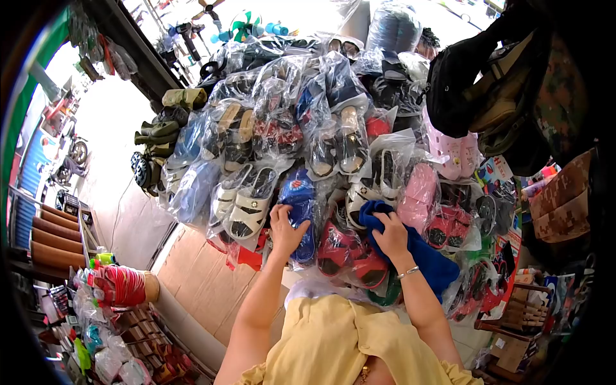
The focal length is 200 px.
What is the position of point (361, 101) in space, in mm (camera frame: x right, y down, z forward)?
(194, -305, 577)

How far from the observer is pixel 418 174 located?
1.636ft

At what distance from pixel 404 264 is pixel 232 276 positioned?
4.175 ft

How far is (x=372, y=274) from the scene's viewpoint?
46.7 centimetres

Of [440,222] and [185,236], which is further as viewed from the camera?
[185,236]

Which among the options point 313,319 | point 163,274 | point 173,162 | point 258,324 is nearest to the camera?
point 313,319

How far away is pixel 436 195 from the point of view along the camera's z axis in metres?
0.464

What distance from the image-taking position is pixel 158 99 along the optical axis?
79.4cm

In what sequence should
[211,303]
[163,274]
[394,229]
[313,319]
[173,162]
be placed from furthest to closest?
[163,274] > [211,303] > [173,162] > [394,229] > [313,319]

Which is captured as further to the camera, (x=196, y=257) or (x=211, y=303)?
(x=196, y=257)

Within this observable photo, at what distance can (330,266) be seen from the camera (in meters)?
0.481

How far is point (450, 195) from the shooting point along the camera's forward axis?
486 millimetres

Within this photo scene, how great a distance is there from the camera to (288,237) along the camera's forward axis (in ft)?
1.567

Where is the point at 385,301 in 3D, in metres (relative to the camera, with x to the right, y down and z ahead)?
(0.229, 0.293, 0.450)

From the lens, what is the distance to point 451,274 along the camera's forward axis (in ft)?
1.396

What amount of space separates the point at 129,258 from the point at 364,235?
7.158 ft

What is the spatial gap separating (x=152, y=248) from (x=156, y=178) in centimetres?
125.9

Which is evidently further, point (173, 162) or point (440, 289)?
point (173, 162)

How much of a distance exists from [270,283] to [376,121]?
1.819ft

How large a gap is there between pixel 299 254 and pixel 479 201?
631mm

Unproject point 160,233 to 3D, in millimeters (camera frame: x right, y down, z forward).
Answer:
(-1331, 364, 1484)

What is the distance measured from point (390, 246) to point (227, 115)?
2.162ft

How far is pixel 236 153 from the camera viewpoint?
24.97 inches
